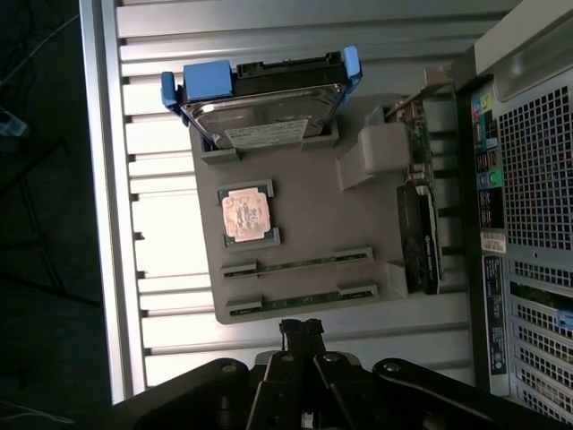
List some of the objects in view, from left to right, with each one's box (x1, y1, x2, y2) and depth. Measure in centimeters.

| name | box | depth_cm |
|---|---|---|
| gray plastic tray | [191, 98, 403, 323] | 35.1 |
| CPU processor chip | [222, 187, 271, 243] | 33.8 |
| green circuit board | [224, 254, 369, 279] | 33.5 |
| green circuit board | [230, 291, 374, 316] | 34.8 |
| green circuit board | [390, 100, 443, 280] | 28.0 |

